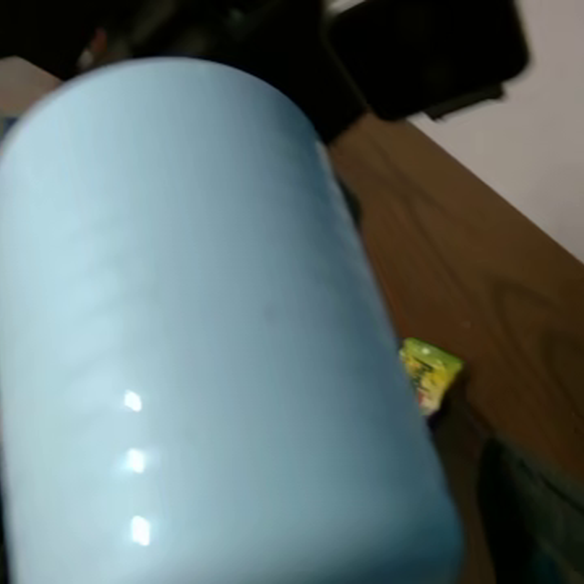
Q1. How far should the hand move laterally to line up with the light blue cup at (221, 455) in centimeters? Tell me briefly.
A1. Something like 0.4 cm left.

